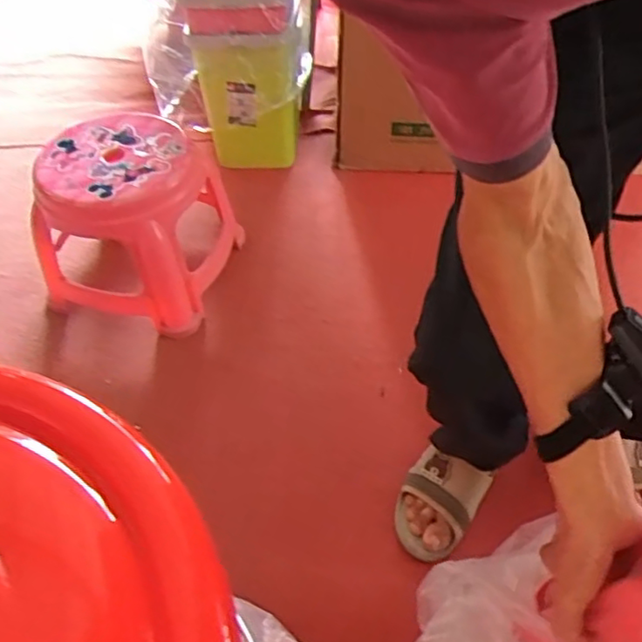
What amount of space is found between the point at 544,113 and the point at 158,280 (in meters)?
0.814

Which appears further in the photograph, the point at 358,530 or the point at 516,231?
the point at 358,530

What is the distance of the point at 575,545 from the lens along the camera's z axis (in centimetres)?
46.0

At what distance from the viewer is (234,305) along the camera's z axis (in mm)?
1085

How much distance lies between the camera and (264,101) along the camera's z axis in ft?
3.993

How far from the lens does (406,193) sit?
1289 millimetres

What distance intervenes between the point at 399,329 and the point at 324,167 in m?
0.482

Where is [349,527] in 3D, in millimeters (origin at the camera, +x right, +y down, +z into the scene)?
(41, 295, 872)

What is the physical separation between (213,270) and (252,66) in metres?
0.412

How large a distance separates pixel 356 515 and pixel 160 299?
0.485 metres

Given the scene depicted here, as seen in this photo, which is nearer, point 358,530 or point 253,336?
point 358,530

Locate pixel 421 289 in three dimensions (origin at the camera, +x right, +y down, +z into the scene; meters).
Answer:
(0.197, -0.062, 1.194)

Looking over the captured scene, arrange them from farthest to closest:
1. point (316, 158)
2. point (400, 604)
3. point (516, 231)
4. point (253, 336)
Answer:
point (316, 158) > point (253, 336) > point (400, 604) > point (516, 231)

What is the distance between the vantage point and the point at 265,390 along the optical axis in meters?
0.983

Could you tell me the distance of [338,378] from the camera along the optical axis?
102.1cm

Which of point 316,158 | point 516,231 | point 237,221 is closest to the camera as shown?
point 516,231

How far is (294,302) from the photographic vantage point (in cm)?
113.1

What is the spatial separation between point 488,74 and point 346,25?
3.368ft

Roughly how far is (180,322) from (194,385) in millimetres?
158

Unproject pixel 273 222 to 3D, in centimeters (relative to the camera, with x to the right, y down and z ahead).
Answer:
(-9.8, -20.3, 126.0)

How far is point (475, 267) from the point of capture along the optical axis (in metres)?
0.429

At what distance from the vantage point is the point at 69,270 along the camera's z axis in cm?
112.0

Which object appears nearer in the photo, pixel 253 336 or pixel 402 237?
pixel 253 336
